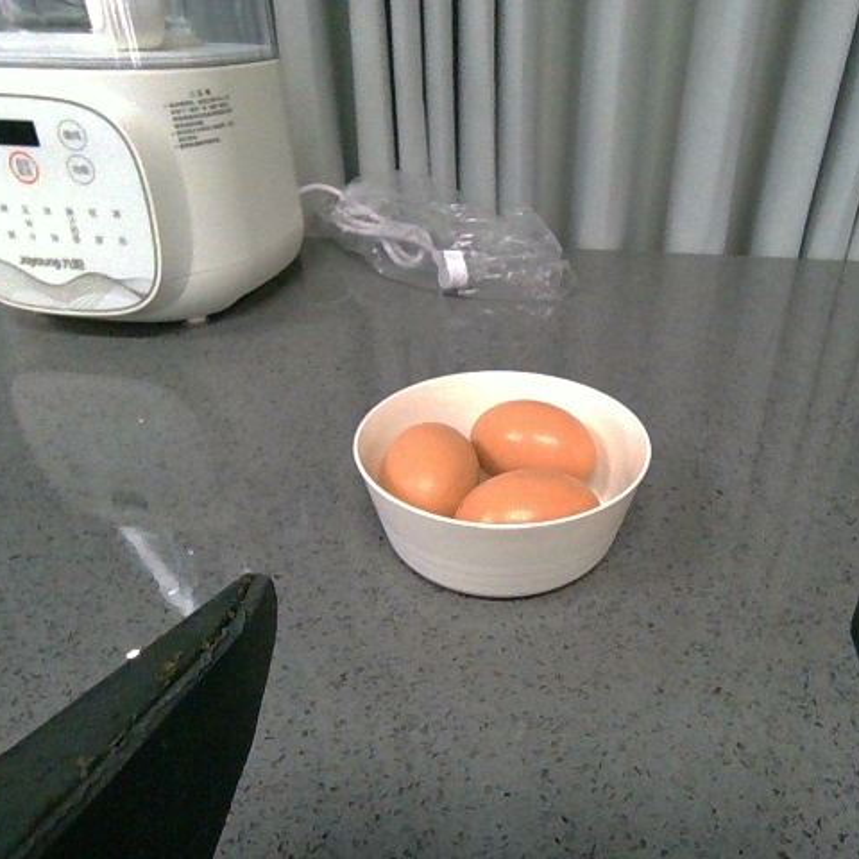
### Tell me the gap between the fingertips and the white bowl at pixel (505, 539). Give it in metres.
I estimate 0.141 m.

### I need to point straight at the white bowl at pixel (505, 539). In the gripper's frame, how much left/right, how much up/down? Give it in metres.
Shift 0.005 m to the left and 0.081 m down.

